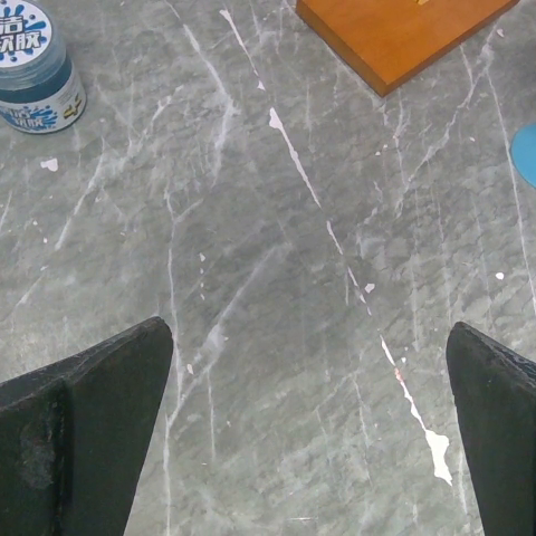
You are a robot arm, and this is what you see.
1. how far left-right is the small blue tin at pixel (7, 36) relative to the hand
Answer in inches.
left 8.1 in
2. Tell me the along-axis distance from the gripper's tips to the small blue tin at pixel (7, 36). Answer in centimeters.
23.3 cm
